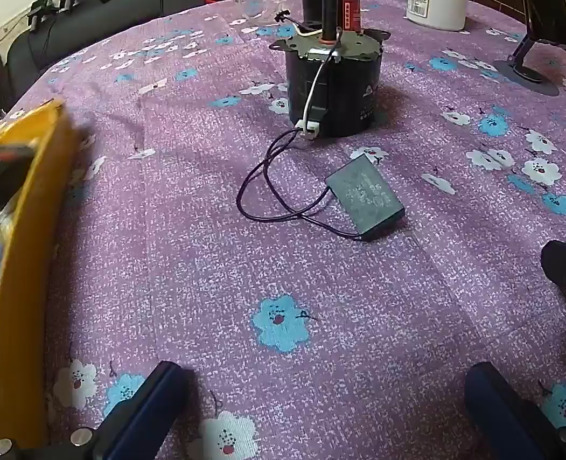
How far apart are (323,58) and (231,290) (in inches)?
4.94

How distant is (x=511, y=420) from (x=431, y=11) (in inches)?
18.40

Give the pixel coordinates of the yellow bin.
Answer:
(31, 250)

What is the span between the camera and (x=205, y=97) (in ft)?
0.80

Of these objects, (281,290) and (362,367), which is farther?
(281,290)

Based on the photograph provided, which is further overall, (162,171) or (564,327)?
(162,171)

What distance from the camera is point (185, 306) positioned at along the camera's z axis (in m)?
0.13

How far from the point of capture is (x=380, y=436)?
0.09 m

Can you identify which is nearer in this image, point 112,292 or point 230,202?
point 112,292

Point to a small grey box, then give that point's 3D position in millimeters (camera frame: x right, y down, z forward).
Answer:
(368,201), at (37, -13, 141)

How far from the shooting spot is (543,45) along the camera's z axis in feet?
1.04

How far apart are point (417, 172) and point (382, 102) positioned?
0.257 ft

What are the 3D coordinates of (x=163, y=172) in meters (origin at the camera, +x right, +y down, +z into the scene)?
(-0.072, -0.036, 0.190)

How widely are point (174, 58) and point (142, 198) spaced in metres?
0.25

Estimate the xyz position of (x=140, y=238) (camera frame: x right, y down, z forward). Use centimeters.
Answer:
(-7.4, 0.3, 15.9)

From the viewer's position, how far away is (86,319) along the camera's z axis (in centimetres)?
13.3

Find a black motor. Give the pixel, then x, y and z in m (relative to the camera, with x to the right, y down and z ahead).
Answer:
(333, 83), at (0.025, -0.081, 0.167)

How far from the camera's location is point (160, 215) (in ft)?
0.55

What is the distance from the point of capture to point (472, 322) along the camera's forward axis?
0.11m

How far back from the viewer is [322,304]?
125 mm
